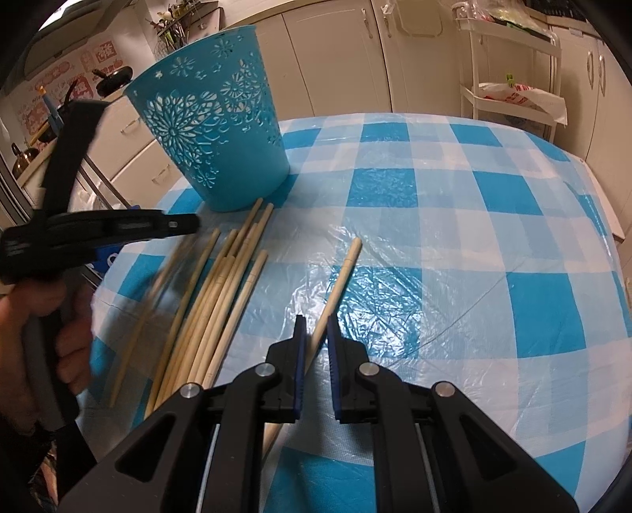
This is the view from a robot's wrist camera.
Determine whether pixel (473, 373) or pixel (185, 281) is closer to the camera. The nearer one is pixel (473, 373).
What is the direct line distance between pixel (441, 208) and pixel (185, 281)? Around 21.1 centimetres.
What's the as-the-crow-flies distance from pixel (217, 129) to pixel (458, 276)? Around 19.6 centimetres, point to point.
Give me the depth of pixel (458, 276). About 12.8 centimetres from the camera.
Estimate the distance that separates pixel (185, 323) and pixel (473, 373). About 18.4 centimetres apart.
